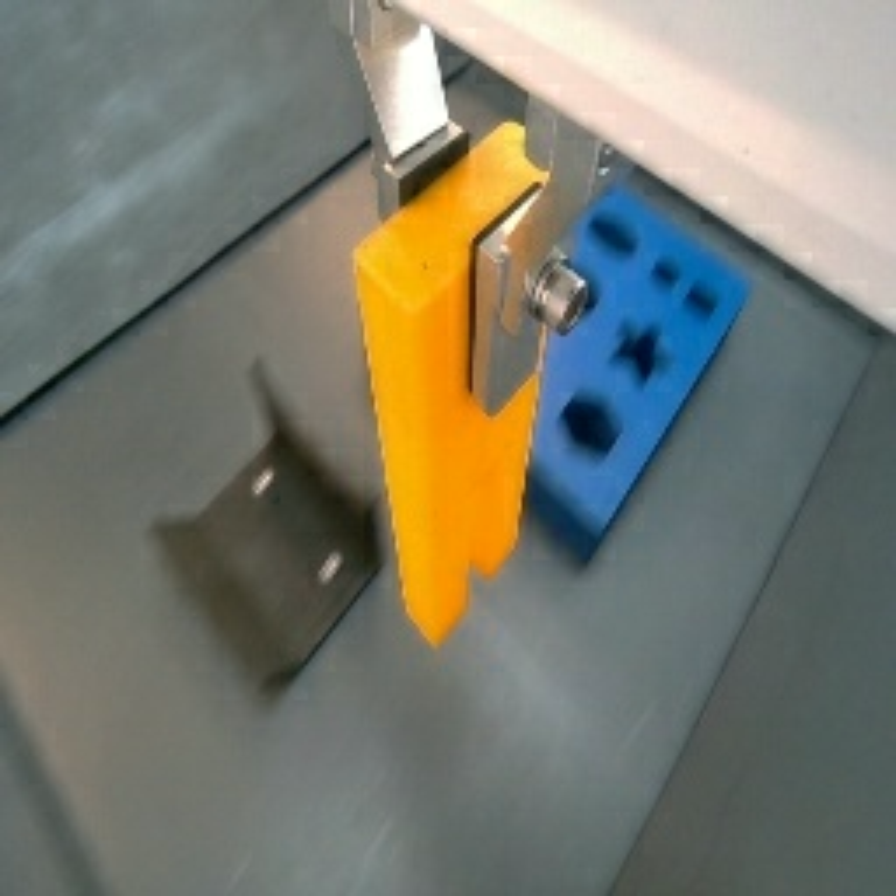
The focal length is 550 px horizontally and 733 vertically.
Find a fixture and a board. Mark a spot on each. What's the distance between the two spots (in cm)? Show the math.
Fixture: at (271, 530), depth ≈ 40.2 cm
Board: at (624, 369), depth ≈ 41.3 cm
Difference in the image plane ≈ 27.9 cm
Depth difference = 41.3 - 40.2 = 1.1 cm
Distance = √(difference in the image plane² + depth difference²) = √(27.9² + 1.1²) = 27.9 cm
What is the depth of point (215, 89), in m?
0.51
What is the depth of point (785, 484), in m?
0.43
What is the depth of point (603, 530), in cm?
36.1
